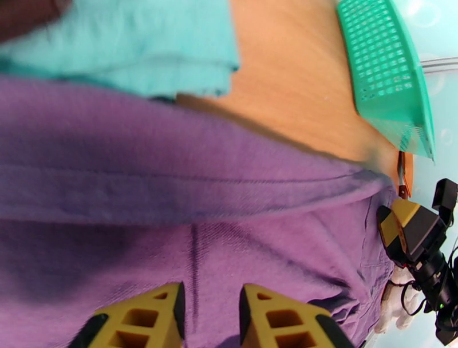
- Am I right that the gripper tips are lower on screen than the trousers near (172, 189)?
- yep
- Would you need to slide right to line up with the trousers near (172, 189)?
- nope
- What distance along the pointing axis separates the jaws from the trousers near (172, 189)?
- 4.5 cm
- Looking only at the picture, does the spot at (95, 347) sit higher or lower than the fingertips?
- lower
